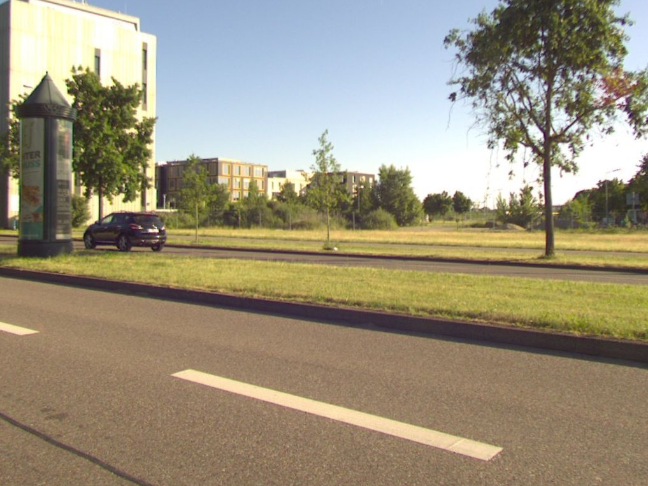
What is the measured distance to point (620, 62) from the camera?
871 inches

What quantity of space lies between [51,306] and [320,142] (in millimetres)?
19736

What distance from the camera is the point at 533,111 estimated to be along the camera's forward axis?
2272cm

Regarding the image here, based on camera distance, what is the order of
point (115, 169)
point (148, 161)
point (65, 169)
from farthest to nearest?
point (148, 161)
point (115, 169)
point (65, 169)

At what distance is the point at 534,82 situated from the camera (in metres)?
23.8

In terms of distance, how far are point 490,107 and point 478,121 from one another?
98 cm

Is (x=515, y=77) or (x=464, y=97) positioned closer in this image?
(x=515, y=77)

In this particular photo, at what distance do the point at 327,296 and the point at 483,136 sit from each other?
16.6 metres

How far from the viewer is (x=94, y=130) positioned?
3874 cm

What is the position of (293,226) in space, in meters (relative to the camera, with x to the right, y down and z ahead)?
(-3.39, -1.81, 69.87)

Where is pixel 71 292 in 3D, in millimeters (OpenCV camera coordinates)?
(-4862, 923, 12249)

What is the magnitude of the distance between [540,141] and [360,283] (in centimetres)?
1642

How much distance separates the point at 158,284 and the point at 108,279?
1.38 m

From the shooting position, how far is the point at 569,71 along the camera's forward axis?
23279 mm

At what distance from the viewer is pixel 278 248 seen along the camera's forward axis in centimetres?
3436

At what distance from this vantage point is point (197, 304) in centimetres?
1029

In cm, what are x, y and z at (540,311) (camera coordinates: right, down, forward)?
(261, 79, 780)

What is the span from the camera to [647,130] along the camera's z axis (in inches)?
791

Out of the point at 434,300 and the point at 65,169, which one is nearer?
the point at 434,300

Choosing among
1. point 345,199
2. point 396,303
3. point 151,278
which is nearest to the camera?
point 396,303

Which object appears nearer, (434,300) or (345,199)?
(434,300)

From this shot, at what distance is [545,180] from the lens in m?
24.8

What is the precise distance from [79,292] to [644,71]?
19576 mm
